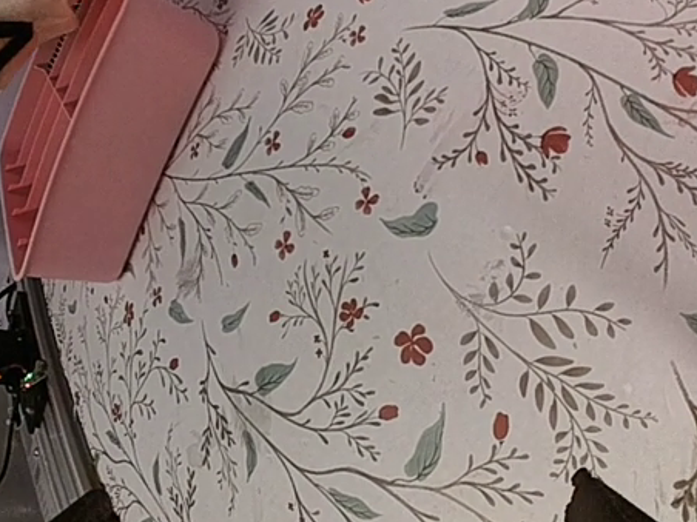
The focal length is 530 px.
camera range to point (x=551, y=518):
152 mm
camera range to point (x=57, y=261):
340 mm
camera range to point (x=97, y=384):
396 mm
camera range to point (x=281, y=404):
245 mm
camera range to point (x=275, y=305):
260 mm
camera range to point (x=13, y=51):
330 mm
